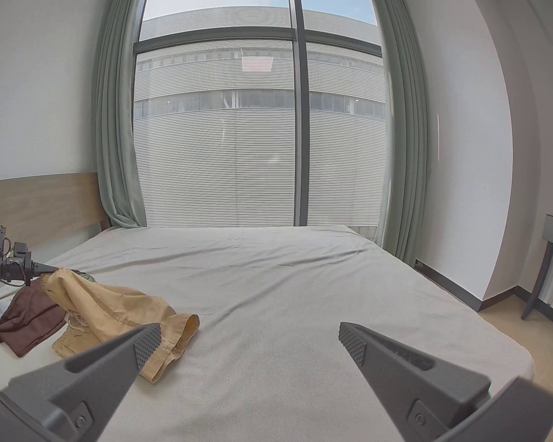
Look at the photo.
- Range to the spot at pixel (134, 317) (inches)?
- Roughly 14.1 inches from the viewpoint.
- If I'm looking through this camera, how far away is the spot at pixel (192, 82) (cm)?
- 129.5 centimetres, roughly.
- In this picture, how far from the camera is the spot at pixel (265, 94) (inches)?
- 55.7 inches or so.
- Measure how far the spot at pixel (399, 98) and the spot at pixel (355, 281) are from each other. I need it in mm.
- approx 1536 millimetres
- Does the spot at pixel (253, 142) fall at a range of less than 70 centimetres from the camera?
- Nope.
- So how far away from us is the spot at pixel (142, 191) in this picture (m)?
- 1.408 metres, roughly.
